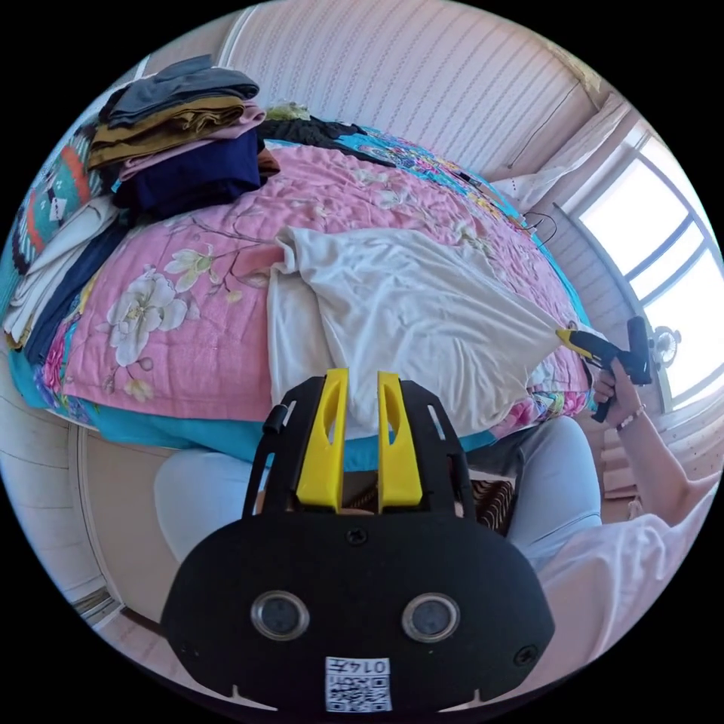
distance camera the pink floral bed at column 188, row 302
[A] 7.6 inches [B] 5.0 inches
Answer: A
At what distance from the camera does point column 402, row 503 appear?
[A] 2.4 inches [B] 5.1 inches [C] 7.5 inches [D] 3.5 inches
Answer: A
closer one? point column 421, row 344 / point column 415, row 222
[A] point column 415, row 222 [B] point column 421, row 344
Answer: B
